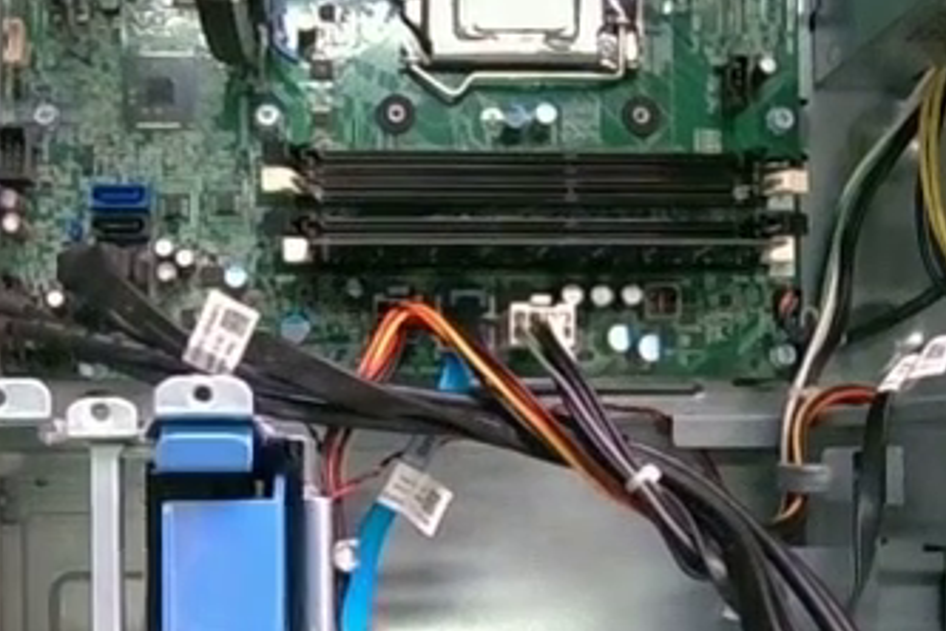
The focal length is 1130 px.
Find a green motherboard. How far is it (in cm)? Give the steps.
Pixel: (123, 106)
Edge pixels: (1, 81), (796, 81)
Apparent size = 796 - 1 = 795 px
Real size ≈ 24.2 cm
Distance from the camera = focal length · real size / apparent size = 1130 · 24.2 / 795 = 34.4 cm
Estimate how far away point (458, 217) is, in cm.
33.5
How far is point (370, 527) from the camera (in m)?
0.302
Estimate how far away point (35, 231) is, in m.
0.334
